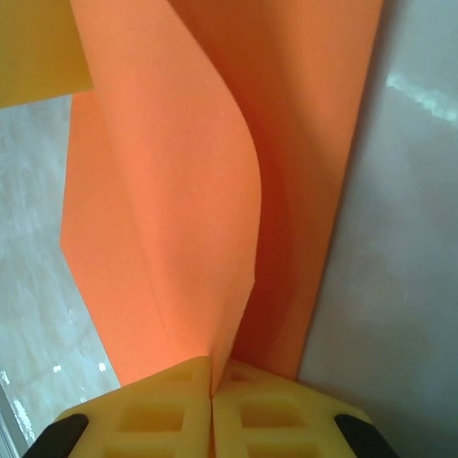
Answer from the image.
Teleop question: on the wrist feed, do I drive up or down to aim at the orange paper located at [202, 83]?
up
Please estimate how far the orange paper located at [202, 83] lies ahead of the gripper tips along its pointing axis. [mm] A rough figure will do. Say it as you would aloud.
fourteen millimetres
